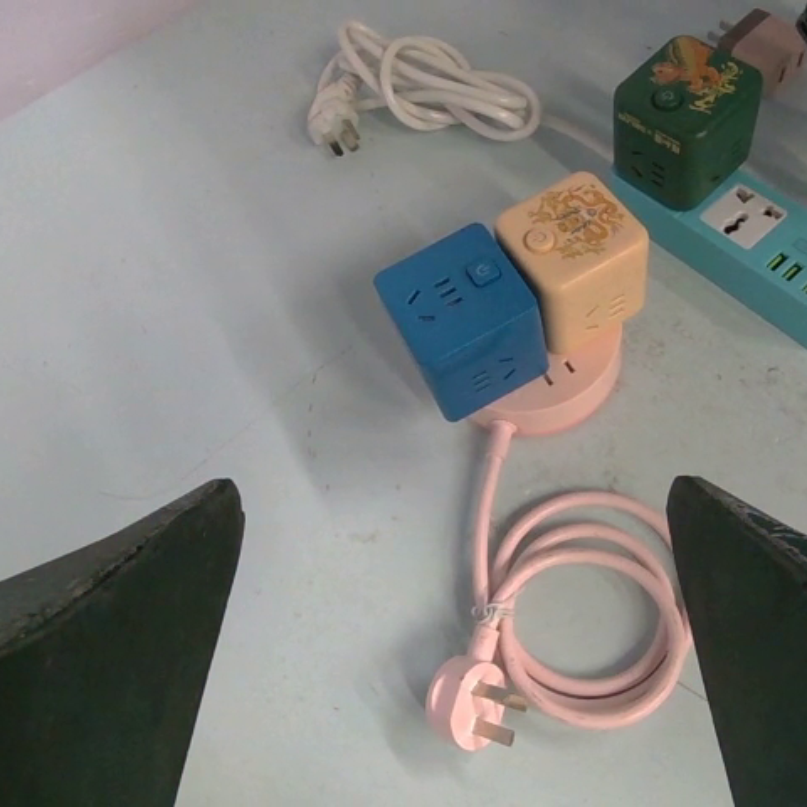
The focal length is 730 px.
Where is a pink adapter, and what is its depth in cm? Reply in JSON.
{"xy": [552, 404], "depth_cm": 35.8}
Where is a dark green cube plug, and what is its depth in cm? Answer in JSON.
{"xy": [685, 101], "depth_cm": 35.1}
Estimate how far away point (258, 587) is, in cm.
37.1
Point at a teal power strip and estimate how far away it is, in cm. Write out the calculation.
Position in the image: (760, 244)
Endpoints: (717, 284), (775, 190)
Size in the image = √((775 − 717)² + (284 − 190)²) = 110 px
True size ≈ 5.8 cm
Depth = focal length × true size ÷ size in the image = 730 × 5.8 ÷ 110 = 38.5 cm
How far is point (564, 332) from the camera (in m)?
0.342
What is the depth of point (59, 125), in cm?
57.4
